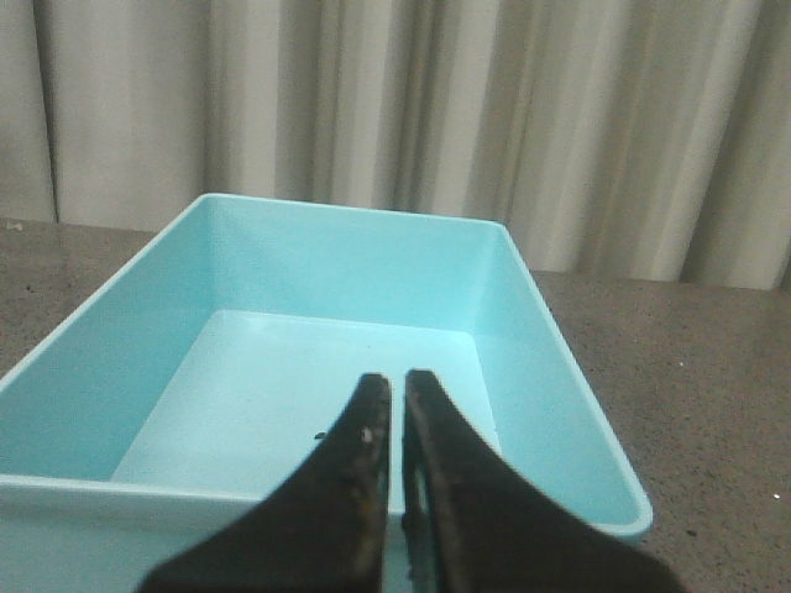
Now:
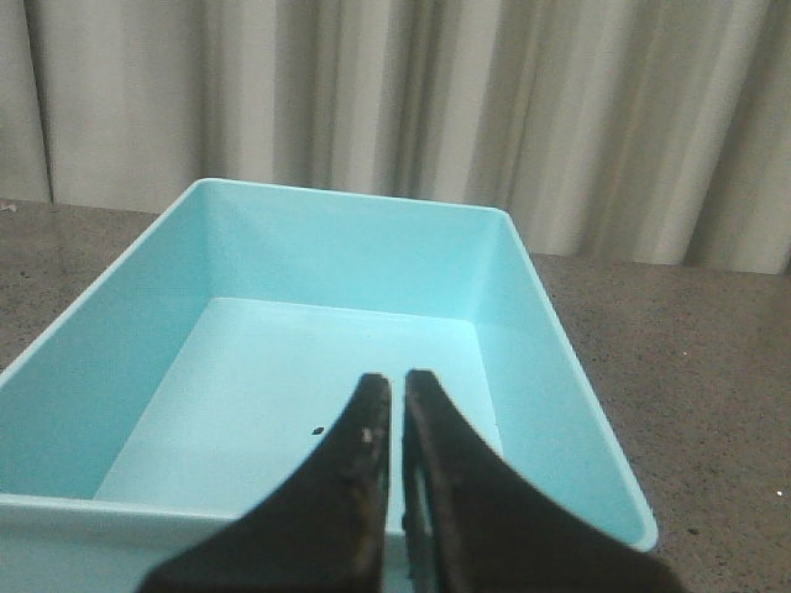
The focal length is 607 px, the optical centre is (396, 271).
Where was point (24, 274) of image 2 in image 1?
[30, 288]
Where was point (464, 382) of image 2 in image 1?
[463, 390]
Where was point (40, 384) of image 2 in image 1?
[49, 381]
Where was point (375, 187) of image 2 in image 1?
[375, 199]
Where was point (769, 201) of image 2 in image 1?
[761, 217]
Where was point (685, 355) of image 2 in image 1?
[682, 365]
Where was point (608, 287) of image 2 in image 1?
[605, 301]
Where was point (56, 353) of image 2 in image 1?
[65, 352]
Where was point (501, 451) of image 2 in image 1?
[500, 453]
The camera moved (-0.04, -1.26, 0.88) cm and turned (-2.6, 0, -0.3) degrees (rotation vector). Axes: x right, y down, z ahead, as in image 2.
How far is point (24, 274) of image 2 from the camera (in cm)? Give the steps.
Match in image 1: (30, 288)
Lens distortion: small
With the camera's turn undone = (30, 288) rotated by (2.6, 0, 0.3) degrees = (30, 259)
Shift in y = 259 - 274 = -15 px
Pixels from centre = 259 - 271 = -12 px
Depth = (focal length * move down - pixels from centre * move ahead) / shift = (607 * (-1.26) - (-12) * 0.88) / (-15) = (-764.82 - (-10.56)) / (-15) = -754.26 / (-15) = 50.3 cm
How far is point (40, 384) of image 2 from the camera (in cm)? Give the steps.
Match in image 1: (49, 381)
Lens distortion: small
With the camera's turn undone = (49, 381) rotated by (2.6, 0, 0.3) degrees = (51, 351)
Shift in y = 351 - 384 = -33 px
Pixels from centre = 351 - 271 = 80 px
Depth = (focal length * move down - pixels from centre * move ahead) / shift = (607 * (-1.26) - 80 * 0.88) / (-33) = (-764.82 - 70.4) / (-33) = -835.22 / (-33) = 25.3 cm
